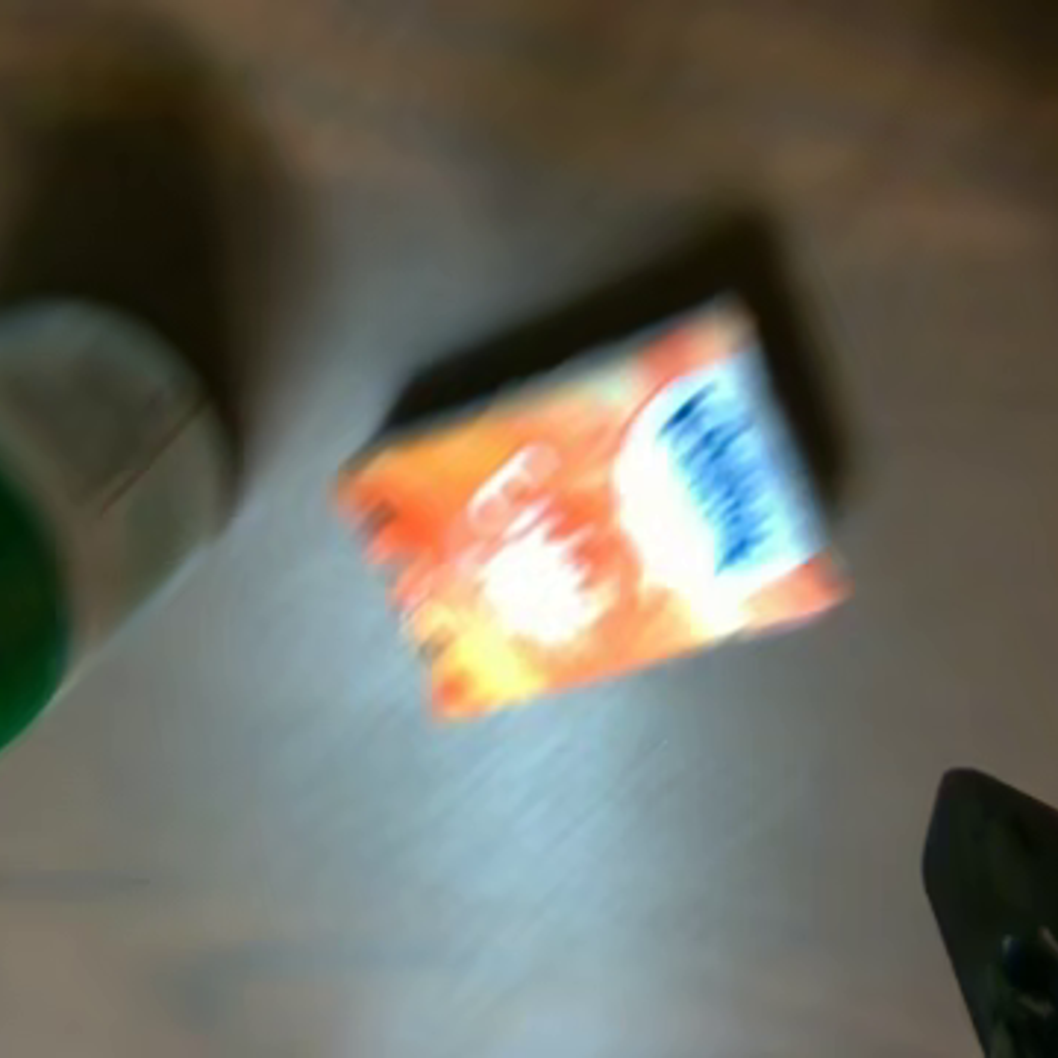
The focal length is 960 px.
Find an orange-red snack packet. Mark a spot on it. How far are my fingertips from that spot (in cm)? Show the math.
Where the fingertips would meet: at (421, 875), depth ≈ 9.5 cm
Orange-red snack packet: at (592, 524), depth ≈ 15.9 cm
Ahead = object depth - fingertip depth = 15.9 - 9.5 = 6.4 cm
Right of the fingertips ≈ 2.8 cm
Down from the fingertips ≈ -3.5 cm
Straight-line distance = √(ahead² + right² + down²) = √(6.4² + 2.8² + (-3.5)²) = 7.8 cm
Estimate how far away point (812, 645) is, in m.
0.185
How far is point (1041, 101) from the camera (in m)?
0.145
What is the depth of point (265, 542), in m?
0.204
